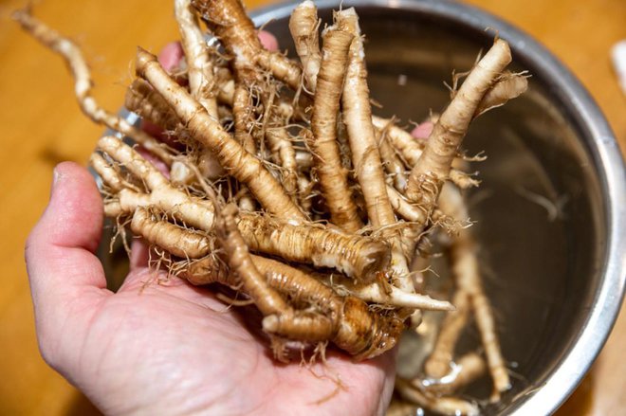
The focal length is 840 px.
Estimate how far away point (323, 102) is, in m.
0.290
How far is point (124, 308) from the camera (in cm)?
27.2
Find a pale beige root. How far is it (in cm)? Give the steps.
Location: (366, 144)
Edge pixels: (340, 10), (403, 289)
Span in pixels = √((403 − 340)² + (289 − 10)²) = 286 px
Real span ≈ 10.0 cm
Depth = focal length × real span ÷ span in pixels = 840 × 10.0 ÷ 286 = 29.4 cm
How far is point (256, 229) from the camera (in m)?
0.287
